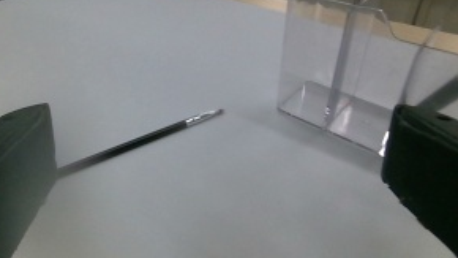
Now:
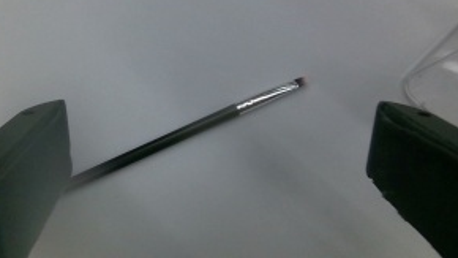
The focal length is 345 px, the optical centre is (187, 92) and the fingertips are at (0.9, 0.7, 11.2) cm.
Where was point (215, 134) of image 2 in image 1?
[172, 138]
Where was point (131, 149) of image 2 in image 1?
[111, 147]
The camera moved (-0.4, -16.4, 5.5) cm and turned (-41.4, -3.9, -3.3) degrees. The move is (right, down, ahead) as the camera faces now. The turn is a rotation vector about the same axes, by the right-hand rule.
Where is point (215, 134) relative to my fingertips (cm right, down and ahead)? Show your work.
Match in image 1: (172, 138)
Lens distortion: small
Corrected for the turn = (172, 138) rotated by (41.4, 3.9, 3.3) degrees = (201, -139)
Shift in y = -139 - 134 = -273 px
Pixels from centre = -139 - 92 = -231 px
Depth = (focal length × move down - pixels from centre × move ahead) / shift = (345 × (-16.4) - (-231) × 5.5) / (-273) = (-5658 - (-1270.5)) / (-273) = -4387.5 / (-273) = 16.1 cm
Right of the camera = (x - centre x) × depth / focal length = (215 - 187) × 16.1 / 345 = 1.3 cm
Down from the camera = (y - centre y) × depth / focal length = (134 - 92) × 16.1 / 345 = 2.0 cm
Offset = (right, down, depth) - fingertips = (1.3, 2.0, 16.1) - (0.9, 0.7, 11.2) = (0.4, 1.3, 4.9) cm
Between the fingers? no
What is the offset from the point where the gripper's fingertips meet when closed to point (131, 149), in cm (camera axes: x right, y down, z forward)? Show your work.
Match in image 1: (111, 147)
Lens distortion: small
Corrected for the turn = (111, 147) rotated by (41.4, 3.9, 3.3) degrees = (130, -130)
Shift in y = -130 - 149 = -279 px
Pixels from centre = -130 - 92 = -222 px
Depth = (focal length × move down - pixels from centre × move ahead) / shift = (345 × (-16.4) - (-222) × 5.5) / (-279) = (-5658 - (-1221)) / (-279) = -4437 / (-279) = 15.9 cm
Right of the camera = (x - centre x) × depth / focal length = (131 - 187) × 15.9 / 345 = -2.6 cm
Down from the camera = (y - centre y) × depth / focal length = (149 - 92) × 15.9 / 345 = 2.6 cm
Offset = (right, down, depth) - fingertips = (-2.6, 2.6, 15.9) - (0.9, 0.7, 11.2) = (-3.5, 1.9, 4.7) cm
Between the fingers? no
